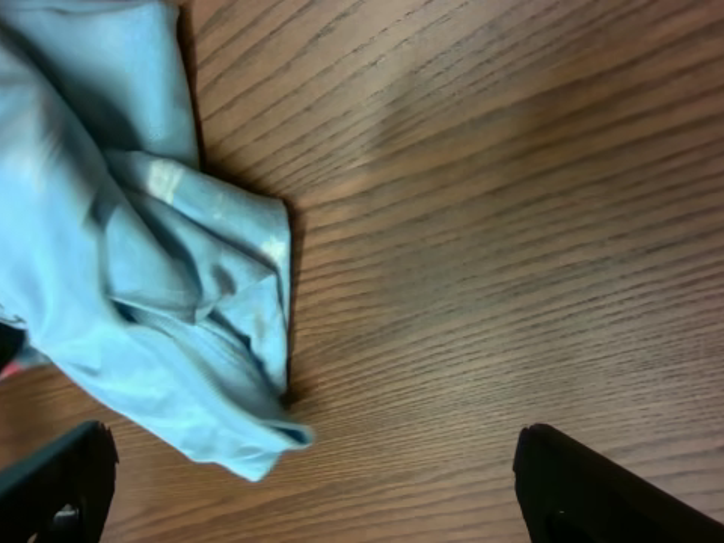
**Question:** From this vantage point, how far off is the spot at x=549, y=444?
**Answer:** About 86 mm.

**Question:** Guess how far the spot at x=421, y=326 is from the lens.
**Answer:** About 226 mm.

**Question:** What is the distance between the camera and the spot at x=608, y=287?
**Answer:** About 199 mm.

**Question:** what is distance of the spot at x=121, y=97 to the camera
**Answer:** About 198 mm.

**Question:** Give an estimate of the distance between the spot at x=168, y=278 and the spot at x=121, y=97.
**Answer:** About 81 mm.

**Question:** How far away from the viewer does the spot at x=356, y=79 sit?
**Answer:** About 185 mm.

**Question:** Can you tell me which is farther away, the spot at x=168, y=278 or the spot at x=231, y=296?
**Answer:** The spot at x=231, y=296.

**Question:** Estimate the real-world distance between the spot at x=608, y=287 and the spot at x=231, y=296.
**Answer:** About 156 mm.

